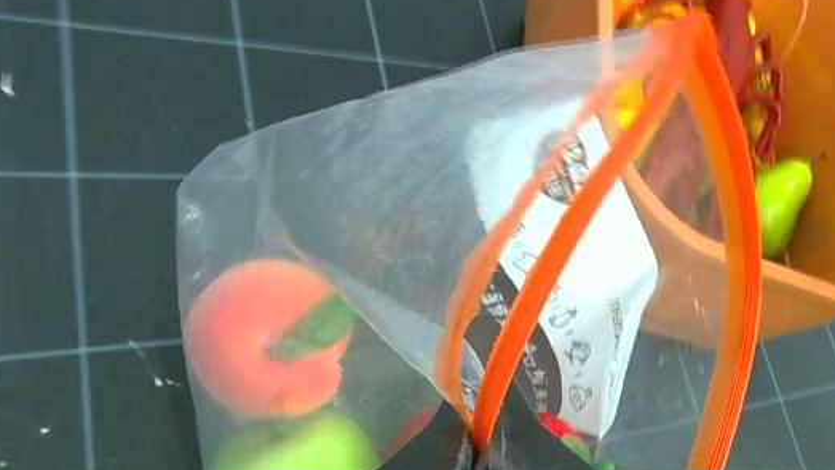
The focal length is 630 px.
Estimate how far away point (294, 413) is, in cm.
28.2
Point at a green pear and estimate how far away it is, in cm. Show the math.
Location: (781, 183)
Edge pixels: (784, 160), (784, 250)
Size in pixels = 250 − 160 = 90 px
Actual size ≈ 7.3 cm
Distance = focal length × actual size / size in pixels = 630 × 7.3 / 90 = 51.1 cm
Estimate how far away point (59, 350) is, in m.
0.333
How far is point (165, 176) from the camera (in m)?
0.388
